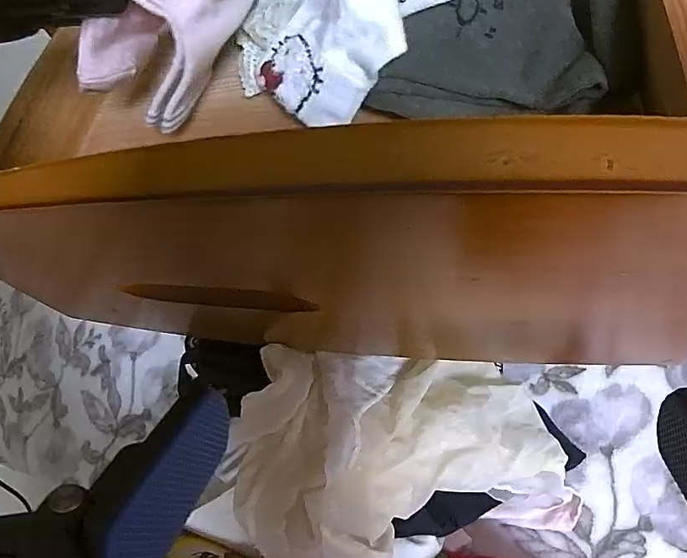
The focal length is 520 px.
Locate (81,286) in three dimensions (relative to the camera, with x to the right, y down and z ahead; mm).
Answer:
(-133, 6, 237)

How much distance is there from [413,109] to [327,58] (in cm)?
4.6

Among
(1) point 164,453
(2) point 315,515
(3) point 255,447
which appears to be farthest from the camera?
(3) point 255,447

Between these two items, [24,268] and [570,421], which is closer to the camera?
[24,268]

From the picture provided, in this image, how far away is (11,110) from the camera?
26.5 centimetres

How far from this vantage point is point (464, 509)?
25.5 centimetres

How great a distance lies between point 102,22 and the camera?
21.7 centimetres

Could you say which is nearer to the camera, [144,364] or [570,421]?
[570,421]

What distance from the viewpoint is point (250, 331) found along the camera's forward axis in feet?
0.81

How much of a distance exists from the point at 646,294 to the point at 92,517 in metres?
0.14

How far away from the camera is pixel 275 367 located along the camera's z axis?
0.25m

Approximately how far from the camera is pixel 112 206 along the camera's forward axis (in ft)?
0.46

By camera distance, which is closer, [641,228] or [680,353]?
[641,228]

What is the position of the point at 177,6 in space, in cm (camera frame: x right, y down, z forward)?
(-8.6, -12.8, 21.8)

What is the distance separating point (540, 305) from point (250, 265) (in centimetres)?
9.0

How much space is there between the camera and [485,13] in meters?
0.21

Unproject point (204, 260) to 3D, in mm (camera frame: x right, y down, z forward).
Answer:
(-45, -5, 163)

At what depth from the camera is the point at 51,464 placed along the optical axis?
45.2 cm

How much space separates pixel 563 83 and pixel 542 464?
202 millimetres

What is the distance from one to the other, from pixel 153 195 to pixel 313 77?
0.13 meters

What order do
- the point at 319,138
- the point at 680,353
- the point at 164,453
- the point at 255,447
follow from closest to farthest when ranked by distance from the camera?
the point at 164,453 < the point at 319,138 < the point at 680,353 < the point at 255,447

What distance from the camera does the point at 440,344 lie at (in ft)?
0.68

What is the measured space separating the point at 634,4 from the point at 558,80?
0.05 m
